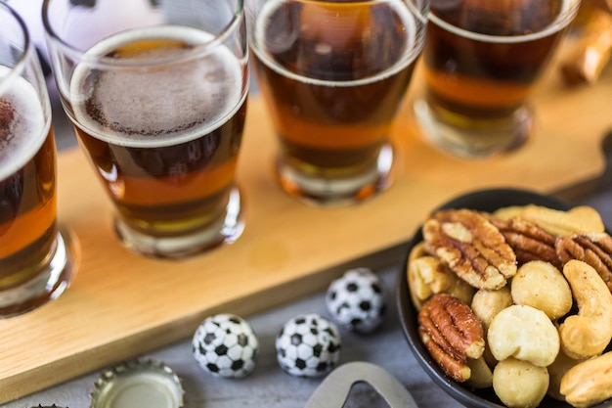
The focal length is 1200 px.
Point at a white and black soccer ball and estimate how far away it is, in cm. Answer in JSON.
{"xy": [357, 300], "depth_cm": 37.4}
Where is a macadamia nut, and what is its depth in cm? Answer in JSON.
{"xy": [523, 336], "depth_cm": 32.9}
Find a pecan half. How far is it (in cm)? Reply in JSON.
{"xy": [470, 248], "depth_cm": 35.7}
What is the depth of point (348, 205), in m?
0.41
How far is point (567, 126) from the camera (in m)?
0.44
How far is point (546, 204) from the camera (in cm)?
38.2
